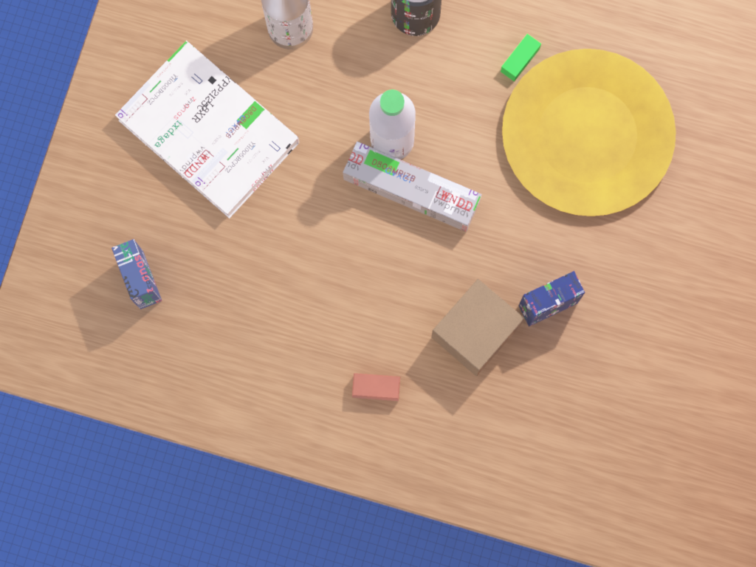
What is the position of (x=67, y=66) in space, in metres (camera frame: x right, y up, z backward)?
(-0.551, 0.386, -2.776)

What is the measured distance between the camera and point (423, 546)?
2.617 metres

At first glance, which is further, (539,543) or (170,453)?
(170,453)

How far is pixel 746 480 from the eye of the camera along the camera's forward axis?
199.8cm

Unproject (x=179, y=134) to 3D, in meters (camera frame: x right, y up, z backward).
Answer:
(-0.262, 0.196, -2.062)

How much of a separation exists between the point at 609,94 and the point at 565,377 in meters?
0.386

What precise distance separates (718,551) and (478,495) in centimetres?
31.1

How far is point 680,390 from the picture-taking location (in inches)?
79.53

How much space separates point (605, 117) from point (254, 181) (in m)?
0.474

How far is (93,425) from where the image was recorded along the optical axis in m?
2.660

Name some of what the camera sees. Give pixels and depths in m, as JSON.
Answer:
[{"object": "block", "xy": [520, 57], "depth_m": 2.080}, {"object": "plate", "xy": [588, 132], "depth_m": 2.080}]

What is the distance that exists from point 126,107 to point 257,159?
18.8 cm

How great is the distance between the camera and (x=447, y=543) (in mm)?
2618

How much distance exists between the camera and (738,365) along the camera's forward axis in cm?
202.6

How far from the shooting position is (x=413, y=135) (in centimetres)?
203.3

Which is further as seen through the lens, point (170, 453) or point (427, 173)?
point (170, 453)

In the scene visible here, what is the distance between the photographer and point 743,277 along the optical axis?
6.714 ft

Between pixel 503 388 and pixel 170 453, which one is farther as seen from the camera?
pixel 170 453
